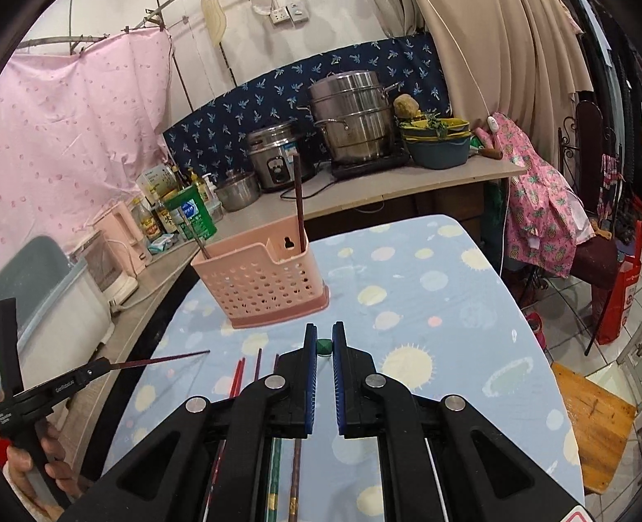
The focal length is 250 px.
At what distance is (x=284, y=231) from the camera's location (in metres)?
0.404

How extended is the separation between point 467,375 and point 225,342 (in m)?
0.381

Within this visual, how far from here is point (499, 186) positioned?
2.362 feet

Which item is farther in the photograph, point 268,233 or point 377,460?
point 268,233

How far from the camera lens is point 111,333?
1.464ft

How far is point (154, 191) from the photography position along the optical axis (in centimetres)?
91.7

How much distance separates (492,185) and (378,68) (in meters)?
0.727

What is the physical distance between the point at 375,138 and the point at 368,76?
22.6 centimetres

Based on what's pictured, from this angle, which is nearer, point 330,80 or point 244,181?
point 330,80

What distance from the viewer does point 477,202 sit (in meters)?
0.760

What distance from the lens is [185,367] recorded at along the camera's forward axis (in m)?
0.389

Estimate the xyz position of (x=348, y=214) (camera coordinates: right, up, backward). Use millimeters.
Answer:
(87, 146, -788)

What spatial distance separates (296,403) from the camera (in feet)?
0.225

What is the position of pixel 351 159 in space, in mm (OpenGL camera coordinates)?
(104, 354, -841)

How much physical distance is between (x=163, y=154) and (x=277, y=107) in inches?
26.64

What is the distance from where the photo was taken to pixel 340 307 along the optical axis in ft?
1.319

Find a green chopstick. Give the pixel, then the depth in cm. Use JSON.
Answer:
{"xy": [324, 347], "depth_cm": 11.9}

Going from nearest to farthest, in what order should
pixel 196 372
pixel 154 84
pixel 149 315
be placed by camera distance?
pixel 196 372 < pixel 149 315 < pixel 154 84
